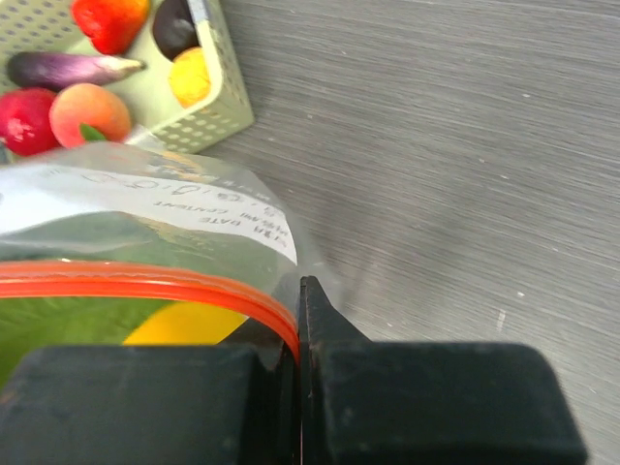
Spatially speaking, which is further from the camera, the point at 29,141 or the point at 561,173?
the point at 29,141

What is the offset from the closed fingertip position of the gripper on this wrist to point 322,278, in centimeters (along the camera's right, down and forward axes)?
(1.8, 1.9, 19.2)

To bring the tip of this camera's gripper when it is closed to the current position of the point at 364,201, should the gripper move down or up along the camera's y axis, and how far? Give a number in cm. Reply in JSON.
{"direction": "up", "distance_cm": 4.8}

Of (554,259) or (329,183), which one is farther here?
(329,183)

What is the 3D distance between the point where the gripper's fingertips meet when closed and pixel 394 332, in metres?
0.196

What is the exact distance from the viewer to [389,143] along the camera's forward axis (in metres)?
0.324

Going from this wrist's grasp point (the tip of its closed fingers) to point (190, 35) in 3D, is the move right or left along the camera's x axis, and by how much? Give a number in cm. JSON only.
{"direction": "left", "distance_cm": 10.0}

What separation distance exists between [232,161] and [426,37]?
0.205 meters

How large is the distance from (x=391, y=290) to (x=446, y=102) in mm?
161

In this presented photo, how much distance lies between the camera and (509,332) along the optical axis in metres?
0.289

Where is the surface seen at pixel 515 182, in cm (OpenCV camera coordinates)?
(16.2, -4.2, 29.1)

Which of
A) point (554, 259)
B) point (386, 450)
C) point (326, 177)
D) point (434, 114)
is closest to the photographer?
point (386, 450)

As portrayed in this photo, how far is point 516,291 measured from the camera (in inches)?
11.35

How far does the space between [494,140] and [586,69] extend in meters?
0.078

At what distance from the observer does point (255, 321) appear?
0.316 ft

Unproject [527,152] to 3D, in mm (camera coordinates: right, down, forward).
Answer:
(170, -65, 288)

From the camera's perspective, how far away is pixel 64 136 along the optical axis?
366 mm

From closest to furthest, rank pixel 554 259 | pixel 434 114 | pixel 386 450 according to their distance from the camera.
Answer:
1. pixel 386 450
2. pixel 554 259
3. pixel 434 114

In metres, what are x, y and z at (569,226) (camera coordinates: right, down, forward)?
(0.195, -0.008, 0.278)

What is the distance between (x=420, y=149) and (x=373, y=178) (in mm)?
45

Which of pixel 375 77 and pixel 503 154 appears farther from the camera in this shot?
pixel 375 77

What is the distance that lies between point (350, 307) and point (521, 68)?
234 mm

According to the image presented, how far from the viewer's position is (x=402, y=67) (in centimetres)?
32.2

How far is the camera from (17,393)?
0.032m

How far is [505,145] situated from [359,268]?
0.151 metres

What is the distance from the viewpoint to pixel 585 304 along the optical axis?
0.273 meters

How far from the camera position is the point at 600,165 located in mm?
272
